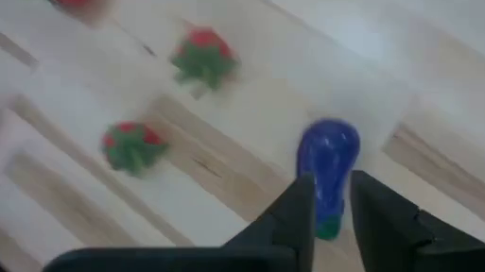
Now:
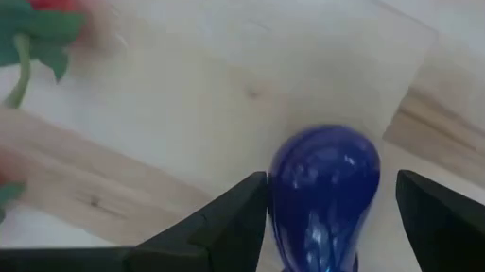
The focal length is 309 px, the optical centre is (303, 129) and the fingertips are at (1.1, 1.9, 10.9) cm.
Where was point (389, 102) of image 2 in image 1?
[384, 128]
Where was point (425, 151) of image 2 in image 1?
[407, 163]
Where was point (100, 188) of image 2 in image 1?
[212, 157]
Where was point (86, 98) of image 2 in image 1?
[222, 106]
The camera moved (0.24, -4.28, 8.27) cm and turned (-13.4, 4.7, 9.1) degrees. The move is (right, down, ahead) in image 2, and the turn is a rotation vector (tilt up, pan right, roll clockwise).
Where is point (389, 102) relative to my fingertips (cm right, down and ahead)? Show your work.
In image 1: (384, 128)
Lens distortion: small
With the camera's turn undone = (384, 128) rotated by (13.4, -4.7, -9.1) degrees = (353, 44)
Parallax in y = 44 − 102 = -58 px
Pixels from centre = 44 − 129 = -85 px
Depth = (focal length × move down − pixels from centre × move ahead) / parallax = (309 × (-4.28) − (-85) × 8.27) / (-58) = (-1322.52 − (-702.95)) / (-58) = -619.57 / (-58) = 10.7 cm
Right of the camera = (x − centre x) × depth / focal length = (389 − 303) × 10.7 / 309 = 3.0 cm
Down from the camera = (y − centre y) × depth / focal length = (102 − 129) × 10.7 / 309 = -0.9 cm
From the fingertips = (right, down, depth) − fingertips = (3.0, -0.9, 10.7) − (1.1, 1.9, 10.9) = (1.9, -2.8, -0.2) cm
Between the fingers? no
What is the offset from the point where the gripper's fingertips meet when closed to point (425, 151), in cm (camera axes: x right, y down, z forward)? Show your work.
In image 1: (407, 163)
Lens distortion: small
With the camera's turn undone = (407, 163) rotated by (13.4, -4.7, -9.1) degrees = (378, 76)
Parallax in y = 76 − 151 = -75 px
Pixels from centre = 76 − 129 = -53 px
Depth = (focal length × move down − pixels from centre × move ahead) / parallax = (309 × (-4.28) − (-53) × 8.27) / (-75) = (-1322.52 − (-438.31)) / (-75) = -884.21 / (-75) = 11.8 cm
Right of the camera = (x − centre x) × depth / focal length = (425 − 303) × 11.8 / 309 = 4.7 cm
Down from the camera = (y − centre y) × depth / focal length = (151 − 129) × 11.8 / 309 = 0.8 cm
From the fingertips = (right, down, depth) − fingertips = (4.7, 0.8, 11.8) − (1.1, 1.9, 10.9) = (3.6, -1.1, 0.9) cm
Between the fingers? maybe
